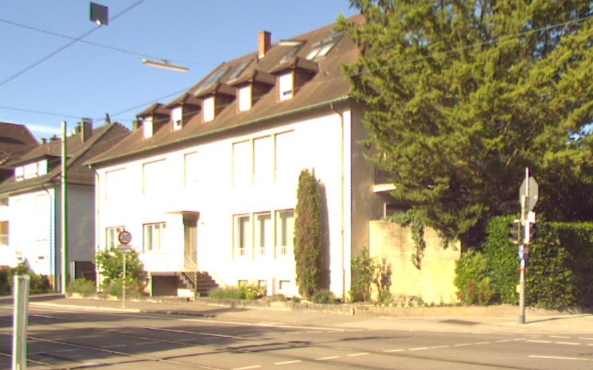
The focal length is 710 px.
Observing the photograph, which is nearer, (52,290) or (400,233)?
(400,233)

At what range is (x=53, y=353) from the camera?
13.5 metres

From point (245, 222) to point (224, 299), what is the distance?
181 inches

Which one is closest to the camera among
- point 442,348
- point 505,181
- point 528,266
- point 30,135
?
point 442,348

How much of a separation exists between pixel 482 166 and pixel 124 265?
894 inches

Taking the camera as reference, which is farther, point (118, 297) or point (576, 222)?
point (118, 297)

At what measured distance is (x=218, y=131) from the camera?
1285 inches

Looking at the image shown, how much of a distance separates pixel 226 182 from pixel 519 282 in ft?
51.4

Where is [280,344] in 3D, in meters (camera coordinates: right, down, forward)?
(-0.32, 3.19, 14.57)

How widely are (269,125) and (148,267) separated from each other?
1199cm

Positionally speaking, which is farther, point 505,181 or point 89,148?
point 89,148

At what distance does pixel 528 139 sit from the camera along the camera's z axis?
2133cm

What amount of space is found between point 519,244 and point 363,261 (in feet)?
26.8

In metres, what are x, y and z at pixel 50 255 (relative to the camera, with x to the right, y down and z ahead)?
(-15.71, 4.57, 48.46)

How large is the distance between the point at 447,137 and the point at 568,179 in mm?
4036

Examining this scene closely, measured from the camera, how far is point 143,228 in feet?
127

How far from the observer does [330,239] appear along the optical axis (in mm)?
26803

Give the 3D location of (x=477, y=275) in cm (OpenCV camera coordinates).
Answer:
(583, 281, 2216)

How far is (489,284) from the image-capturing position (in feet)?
71.3

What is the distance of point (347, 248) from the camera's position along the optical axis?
26.0 metres

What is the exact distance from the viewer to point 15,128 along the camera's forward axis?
278ft

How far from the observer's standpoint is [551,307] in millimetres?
20833

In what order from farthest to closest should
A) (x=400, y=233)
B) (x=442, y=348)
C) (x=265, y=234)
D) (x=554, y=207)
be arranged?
(x=265, y=234) > (x=400, y=233) > (x=554, y=207) > (x=442, y=348)
